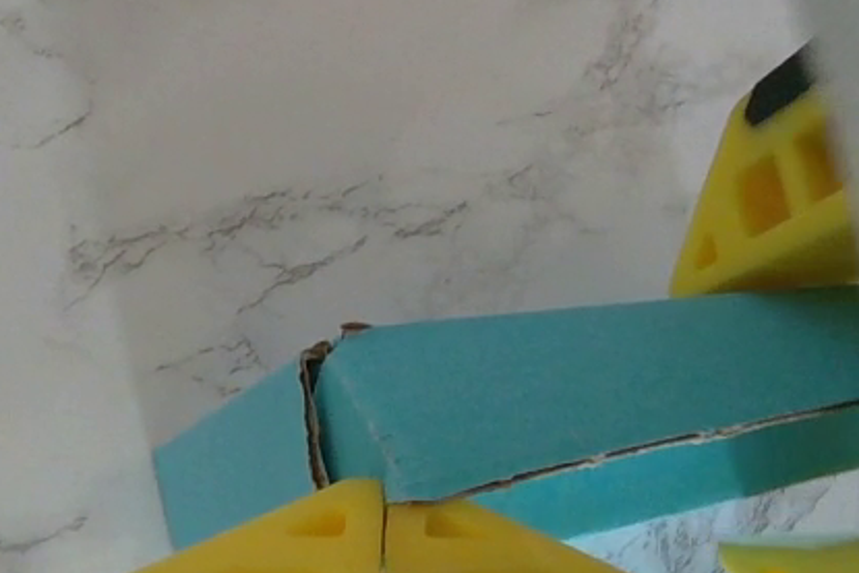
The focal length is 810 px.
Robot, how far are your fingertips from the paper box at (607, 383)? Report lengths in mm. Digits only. 33
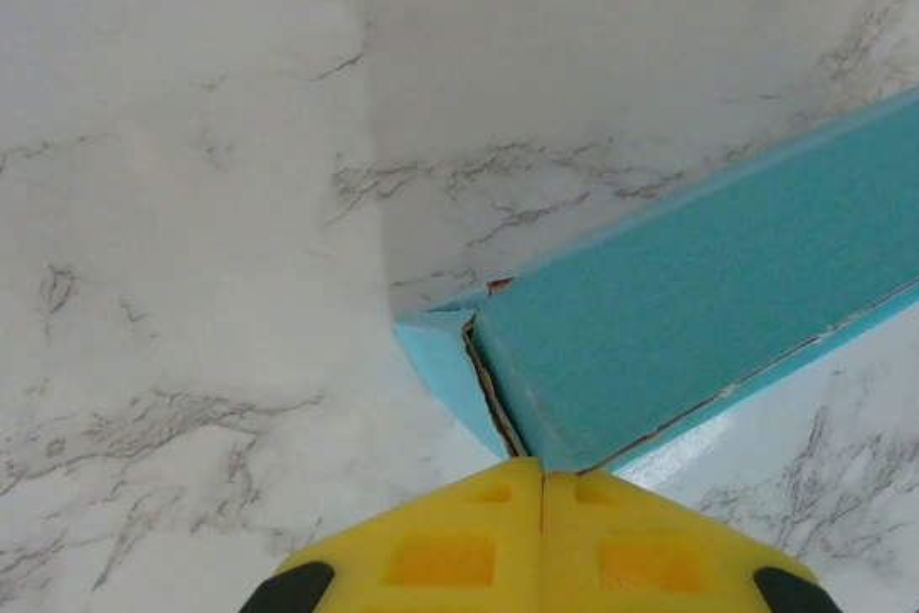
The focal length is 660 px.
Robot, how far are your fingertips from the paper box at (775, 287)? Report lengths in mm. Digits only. 46
